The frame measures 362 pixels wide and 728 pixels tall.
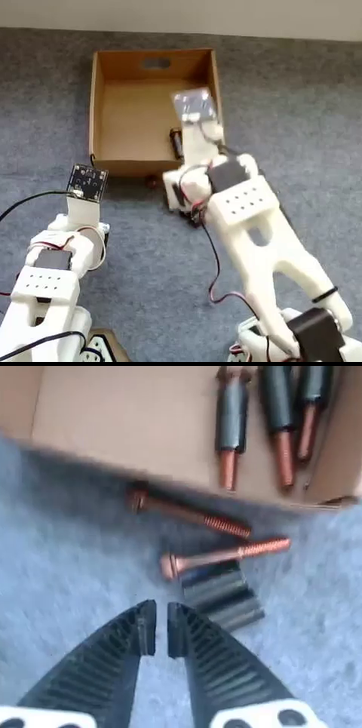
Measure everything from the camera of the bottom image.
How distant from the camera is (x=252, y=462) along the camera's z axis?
19.8 cm

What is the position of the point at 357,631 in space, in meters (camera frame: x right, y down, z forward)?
(0.103, 0.050, 0.194)

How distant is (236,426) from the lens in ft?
0.611

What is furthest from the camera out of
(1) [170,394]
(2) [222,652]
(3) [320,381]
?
(1) [170,394]

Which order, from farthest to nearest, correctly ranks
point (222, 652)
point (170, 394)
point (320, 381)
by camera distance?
point (170, 394) > point (320, 381) > point (222, 652)

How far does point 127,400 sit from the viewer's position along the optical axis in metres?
0.215

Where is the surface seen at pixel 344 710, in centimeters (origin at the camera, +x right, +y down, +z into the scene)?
(9.6, 9.6, 19.5)

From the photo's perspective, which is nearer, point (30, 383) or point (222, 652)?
point (222, 652)

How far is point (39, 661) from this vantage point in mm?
224

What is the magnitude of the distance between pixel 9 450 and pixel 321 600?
22.0 centimetres

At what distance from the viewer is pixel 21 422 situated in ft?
0.690

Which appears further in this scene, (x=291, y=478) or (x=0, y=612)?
(x=0, y=612)

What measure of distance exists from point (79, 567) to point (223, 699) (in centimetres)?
16.0

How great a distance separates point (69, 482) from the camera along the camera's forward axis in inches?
8.79

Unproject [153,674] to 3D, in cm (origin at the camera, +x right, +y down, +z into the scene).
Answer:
(-1.7, 7.9, 21.3)

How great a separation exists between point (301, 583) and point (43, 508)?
16.9 centimetres

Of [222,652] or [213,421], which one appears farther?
[213,421]

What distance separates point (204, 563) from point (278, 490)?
0.061m

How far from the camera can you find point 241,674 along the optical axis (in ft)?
0.293

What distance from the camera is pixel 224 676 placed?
0.293 ft

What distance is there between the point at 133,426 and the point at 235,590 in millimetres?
120

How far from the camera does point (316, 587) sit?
19.9 cm

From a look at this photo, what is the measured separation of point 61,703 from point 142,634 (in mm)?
35
